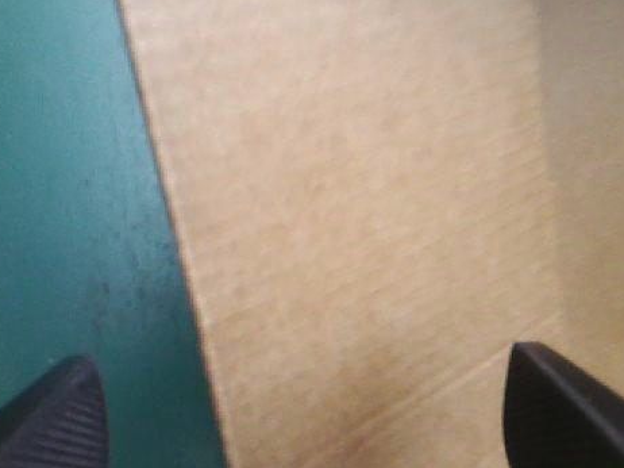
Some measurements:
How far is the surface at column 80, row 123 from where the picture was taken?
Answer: Along the camera's viewing axis, the surface at column 80, row 123 is 35.8 centimetres out.
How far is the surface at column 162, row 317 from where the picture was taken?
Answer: Along the camera's viewing axis, the surface at column 162, row 317 is 34.8 centimetres out.
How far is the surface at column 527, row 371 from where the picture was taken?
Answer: Along the camera's viewing axis, the surface at column 527, row 371 is 10.9 centimetres out.
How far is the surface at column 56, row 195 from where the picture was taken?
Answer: Along the camera's viewing axis, the surface at column 56, row 195 is 34.9 centimetres out.
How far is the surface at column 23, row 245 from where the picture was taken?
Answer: Along the camera's viewing axis, the surface at column 23, row 245 is 34.2 centimetres out.
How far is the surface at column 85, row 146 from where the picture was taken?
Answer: Along the camera's viewing axis, the surface at column 85, row 146 is 35.6 centimetres out.
